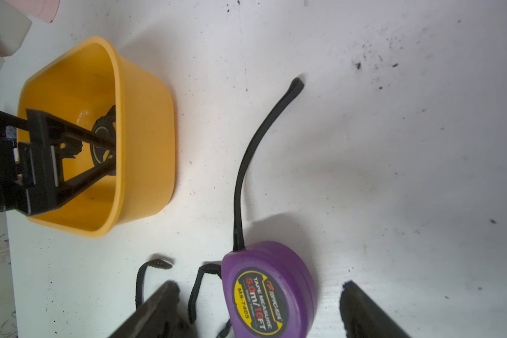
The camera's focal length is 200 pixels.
My fingers need to get to the purple tape measure. Left or right, up or down, forward or back, by how much each? [centimetres] Tell me briefly.
The fingertips need to go 0.9 cm to the right, 3.5 cm down and 2.3 cm forward.

